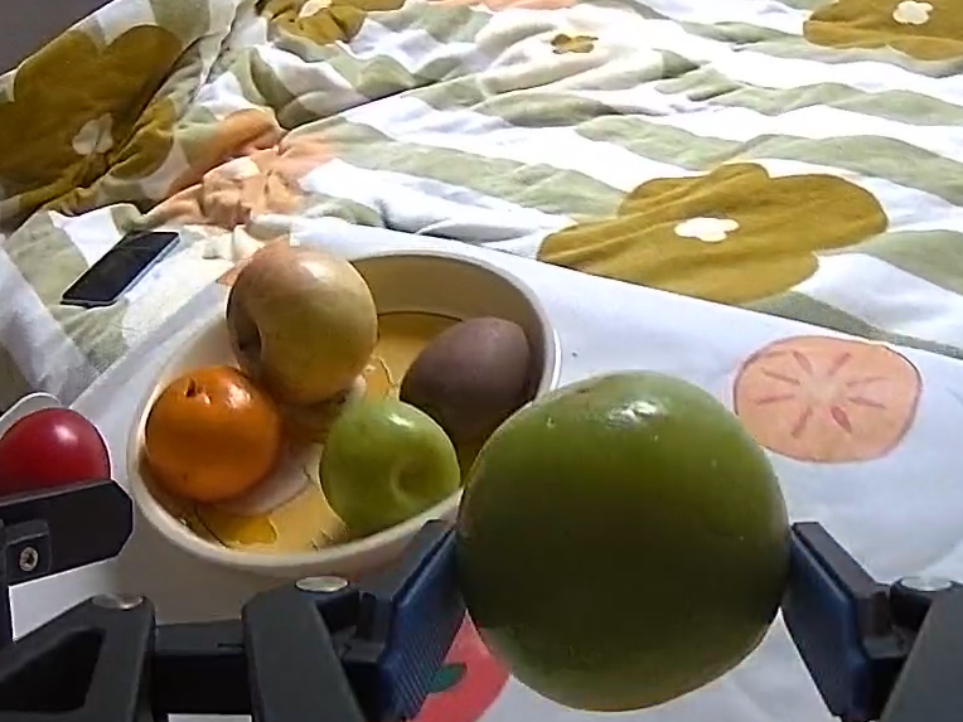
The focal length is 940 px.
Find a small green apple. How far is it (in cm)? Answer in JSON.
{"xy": [392, 466], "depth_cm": 33.3}
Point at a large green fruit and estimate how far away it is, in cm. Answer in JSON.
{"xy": [623, 542], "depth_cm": 11.9}
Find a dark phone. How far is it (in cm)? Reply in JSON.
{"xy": [121, 269], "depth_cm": 92.7}
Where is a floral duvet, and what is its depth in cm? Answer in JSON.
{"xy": [856, 149], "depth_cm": 90.0}
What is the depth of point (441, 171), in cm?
100.7
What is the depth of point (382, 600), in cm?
10.6
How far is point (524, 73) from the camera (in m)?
1.144
